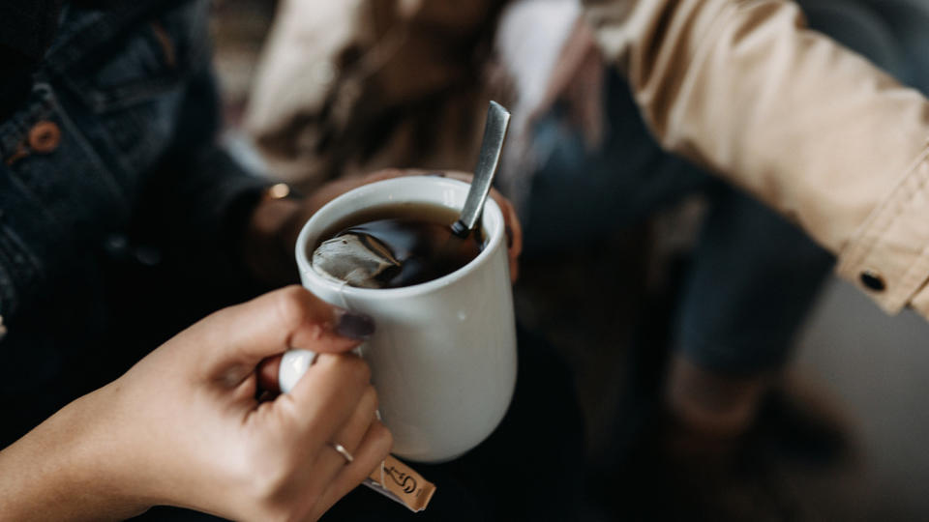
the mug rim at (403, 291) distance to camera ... 28.1 cm.
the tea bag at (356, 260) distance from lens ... 31.1 cm.
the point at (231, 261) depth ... 47.7 cm.
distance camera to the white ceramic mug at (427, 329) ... 29.4 cm.
